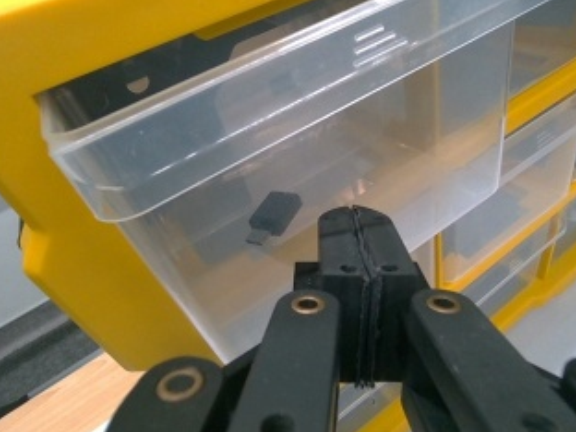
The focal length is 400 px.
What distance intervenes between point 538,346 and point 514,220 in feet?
0.45

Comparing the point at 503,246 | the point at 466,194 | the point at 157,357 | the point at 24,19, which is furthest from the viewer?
the point at 503,246

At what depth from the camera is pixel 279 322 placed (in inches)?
2.72

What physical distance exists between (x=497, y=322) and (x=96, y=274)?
0.30 metres

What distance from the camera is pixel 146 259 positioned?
110mm

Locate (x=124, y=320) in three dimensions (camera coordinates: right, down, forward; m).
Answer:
(-0.046, 0.029, 0.115)

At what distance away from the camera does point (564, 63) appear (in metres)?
0.20

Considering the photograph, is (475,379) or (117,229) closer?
(475,379)

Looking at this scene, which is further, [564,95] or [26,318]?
[26,318]

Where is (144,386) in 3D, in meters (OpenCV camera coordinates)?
(-0.020, 0.024, 0.058)

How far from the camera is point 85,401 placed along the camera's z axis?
0.40 metres

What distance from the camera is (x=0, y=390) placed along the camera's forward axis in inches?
49.74

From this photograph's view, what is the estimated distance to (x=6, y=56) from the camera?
77 mm

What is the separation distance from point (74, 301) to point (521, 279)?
31.7 cm

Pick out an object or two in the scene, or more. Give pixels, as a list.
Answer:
- small black plug (274, 216)

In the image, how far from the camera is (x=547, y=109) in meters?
0.20

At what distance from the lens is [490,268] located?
24.4 cm
